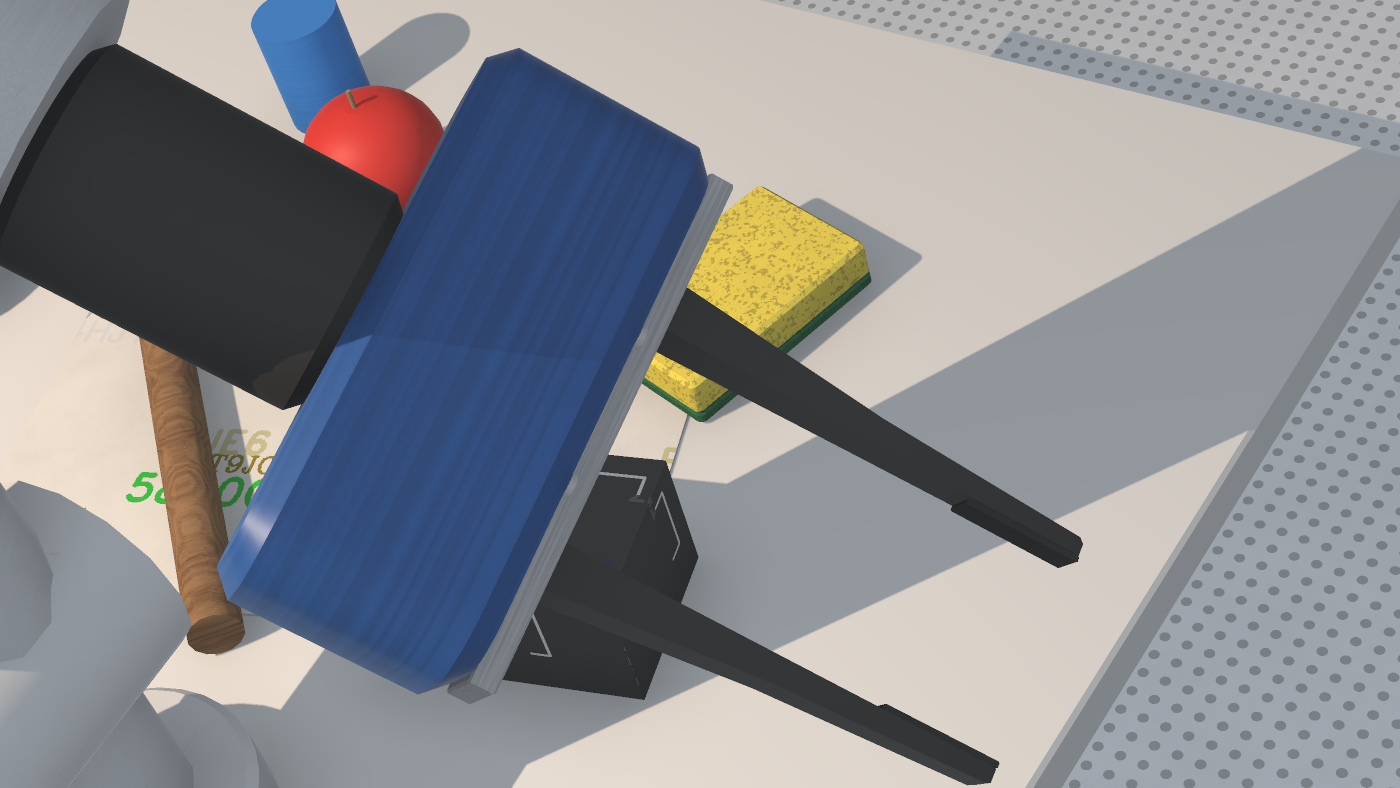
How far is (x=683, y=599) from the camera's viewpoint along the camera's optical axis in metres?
0.954

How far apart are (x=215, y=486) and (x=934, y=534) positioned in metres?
0.329

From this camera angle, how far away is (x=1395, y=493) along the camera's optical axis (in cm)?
188.2

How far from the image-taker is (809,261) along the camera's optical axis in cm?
103.7

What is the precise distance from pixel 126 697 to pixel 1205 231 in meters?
0.517

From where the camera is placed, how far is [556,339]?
446 millimetres

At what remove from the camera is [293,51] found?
1.180m

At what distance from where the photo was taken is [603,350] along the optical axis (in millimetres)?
448

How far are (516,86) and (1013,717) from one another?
490 millimetres

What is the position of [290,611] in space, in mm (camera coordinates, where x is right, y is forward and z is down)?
(-78, 433, 41)

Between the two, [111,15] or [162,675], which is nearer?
[111,15]

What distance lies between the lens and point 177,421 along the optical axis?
1.056m

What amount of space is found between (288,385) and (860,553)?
0.533 metres

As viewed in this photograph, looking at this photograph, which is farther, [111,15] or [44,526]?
[44,526]

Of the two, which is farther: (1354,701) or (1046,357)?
(1354,701)

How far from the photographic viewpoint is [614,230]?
0.454 metres

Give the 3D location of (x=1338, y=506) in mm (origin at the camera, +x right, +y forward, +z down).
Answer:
(527, 1886, 93)

